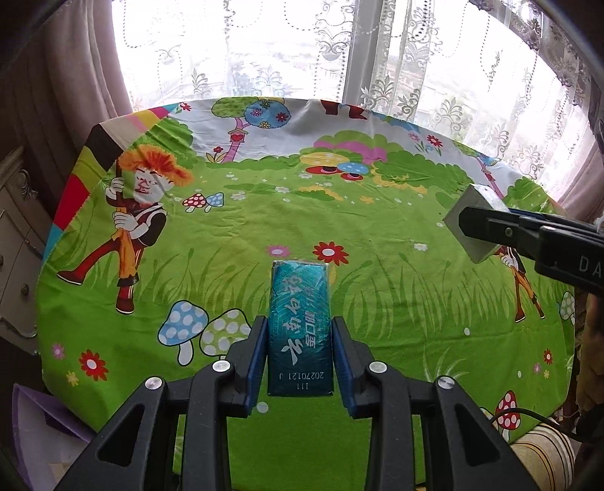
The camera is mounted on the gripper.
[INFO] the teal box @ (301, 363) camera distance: 0.101 metres.
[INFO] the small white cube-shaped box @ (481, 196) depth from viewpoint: 0.106 metres.
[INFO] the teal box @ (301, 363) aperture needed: 0.030 metres.
